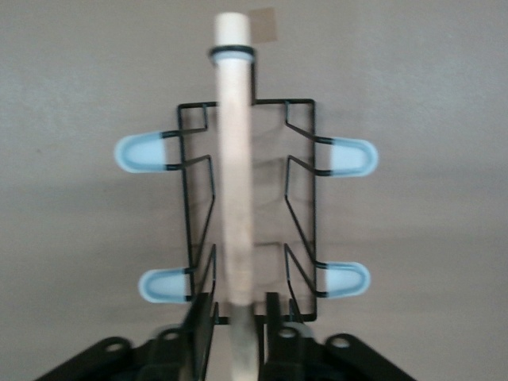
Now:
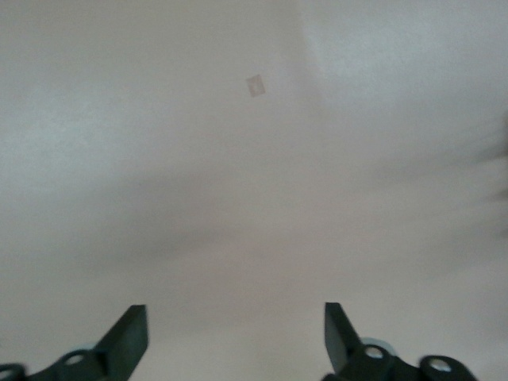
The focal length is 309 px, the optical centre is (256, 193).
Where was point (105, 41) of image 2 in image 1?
out of view
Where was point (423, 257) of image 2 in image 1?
[476, 366]
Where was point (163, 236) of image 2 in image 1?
[59, 245]
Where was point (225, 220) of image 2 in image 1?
[167, 239]
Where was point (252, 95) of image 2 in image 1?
[254, 40]
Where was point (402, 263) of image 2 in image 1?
[440, 369]
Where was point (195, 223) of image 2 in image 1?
[117, 234]
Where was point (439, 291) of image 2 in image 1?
out of view
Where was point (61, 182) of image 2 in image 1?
out of view
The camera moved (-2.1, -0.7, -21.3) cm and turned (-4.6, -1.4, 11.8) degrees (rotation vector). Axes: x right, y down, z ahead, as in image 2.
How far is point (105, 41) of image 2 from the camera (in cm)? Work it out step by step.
Same point in image 1: out of view, so can't triangulate
Estimated depth ≈ 46.2 cm
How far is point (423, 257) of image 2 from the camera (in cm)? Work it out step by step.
Same point in image 1: (476, 366)
Lens distortion: small
With the camera's turn undone = (476, 366) rotated by (4.6, 1.4, -11.8) degrees = (508, 290)
Parallax in x = 508 - 423 = 85 px
Pixels from centre = 508 - 256 = 252 px
Depth = (focal length * move right - pixels from centre * move ahead) / parallax = (309 * (-2.1) - 252 * (-21.3)) / 85 = (-648.9 - (-5367.6)) / 85 = 4718.7 / 85 = 55.5 cm
